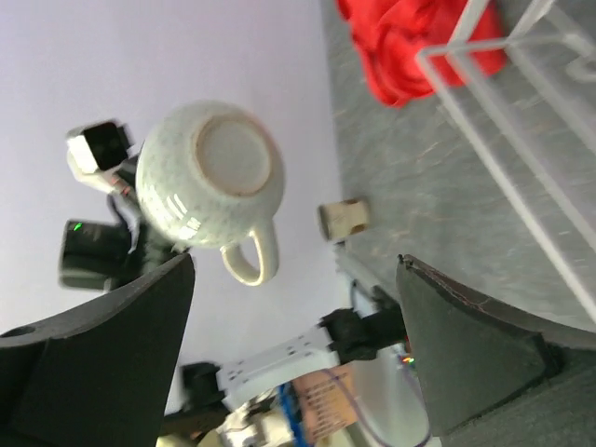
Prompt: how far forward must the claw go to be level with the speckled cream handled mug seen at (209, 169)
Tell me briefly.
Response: Looks like 7.8 centimetres.

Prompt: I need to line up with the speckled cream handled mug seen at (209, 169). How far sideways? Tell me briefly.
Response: Roughly 4.9 centimetres to the left for the speckled cream handled mug seen at (209, 169).

